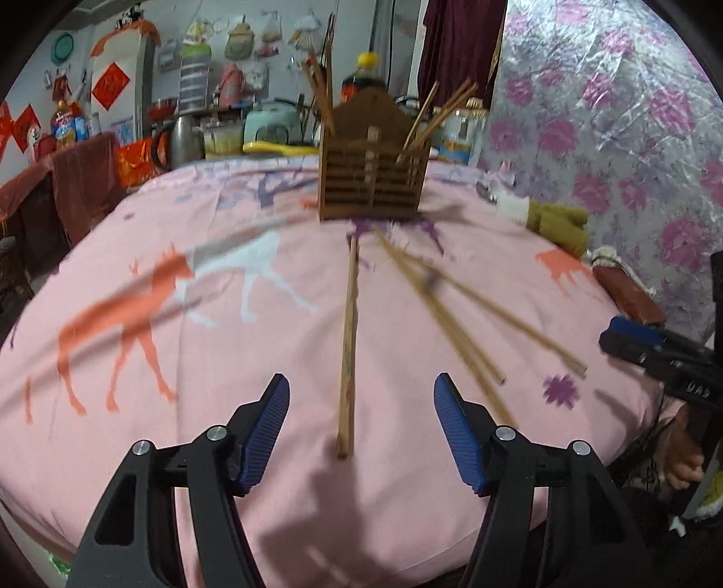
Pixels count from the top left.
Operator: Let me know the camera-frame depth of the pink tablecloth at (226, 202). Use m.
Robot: 0.39 m or so.
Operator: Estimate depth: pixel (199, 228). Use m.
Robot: I'd estimate 0.31 m.
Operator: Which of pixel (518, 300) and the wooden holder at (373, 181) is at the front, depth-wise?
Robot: Should be pixel (518, 300).
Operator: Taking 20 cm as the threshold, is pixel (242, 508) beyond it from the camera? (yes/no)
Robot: No
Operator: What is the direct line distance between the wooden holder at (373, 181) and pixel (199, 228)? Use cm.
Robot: Straight line: 24 cm.
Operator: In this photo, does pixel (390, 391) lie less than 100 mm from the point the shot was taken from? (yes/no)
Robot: No
